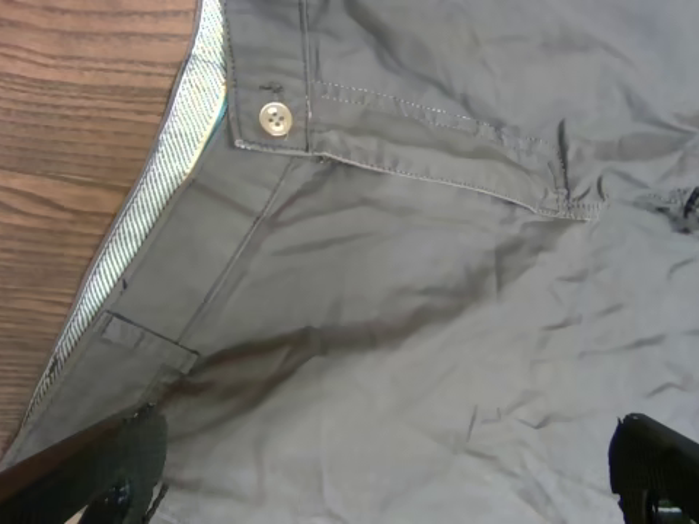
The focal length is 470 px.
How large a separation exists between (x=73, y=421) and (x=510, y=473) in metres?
0.25

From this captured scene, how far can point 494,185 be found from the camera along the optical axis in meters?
0.27

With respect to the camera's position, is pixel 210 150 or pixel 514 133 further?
pixel 514 133

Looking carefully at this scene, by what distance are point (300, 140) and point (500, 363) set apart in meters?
0.17

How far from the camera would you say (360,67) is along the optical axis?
24.1 cm

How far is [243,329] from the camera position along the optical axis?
240 mm

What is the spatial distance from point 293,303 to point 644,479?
183 mm

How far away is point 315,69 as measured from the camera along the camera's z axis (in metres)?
0.24

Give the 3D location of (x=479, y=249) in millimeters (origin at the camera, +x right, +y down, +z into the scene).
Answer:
(76, -7, 268)

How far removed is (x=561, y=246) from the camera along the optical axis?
0.28 meters

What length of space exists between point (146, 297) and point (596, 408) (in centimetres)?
28.7

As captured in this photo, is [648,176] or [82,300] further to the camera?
[648,176]

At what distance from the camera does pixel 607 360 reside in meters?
0.30

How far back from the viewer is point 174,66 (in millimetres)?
222

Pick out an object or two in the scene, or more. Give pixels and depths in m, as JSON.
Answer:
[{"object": "pale round button", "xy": [271, 120], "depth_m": 0.234}]

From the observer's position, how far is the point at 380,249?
10.02 inches

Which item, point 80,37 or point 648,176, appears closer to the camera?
point 80,37

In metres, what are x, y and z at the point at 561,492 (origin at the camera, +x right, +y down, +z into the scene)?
(0.146, 0.159, 0.311)
